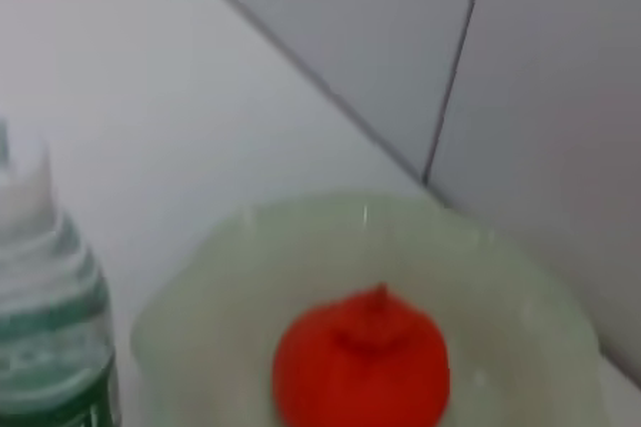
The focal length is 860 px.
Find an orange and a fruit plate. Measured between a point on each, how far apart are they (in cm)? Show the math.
Orange: pixel (361, 374), depth ≈ 39.3 cm
Fruit plate: pixel (536, 342), depth ≈ 44.8 cm
Difference in the image plane ≈ 8.7 cm
Depth difference = 44.8 − 39.3 = 5.5 cm
Straight-line distance = √(difference in the image plane² + depth difference²) = √(8.7² + 5.5²) = 10.3 cm
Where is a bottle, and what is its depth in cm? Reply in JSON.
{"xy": [34, 342], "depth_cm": 30.0}
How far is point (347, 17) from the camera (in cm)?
56.7
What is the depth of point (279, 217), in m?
0.45
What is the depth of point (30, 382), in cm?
30.9
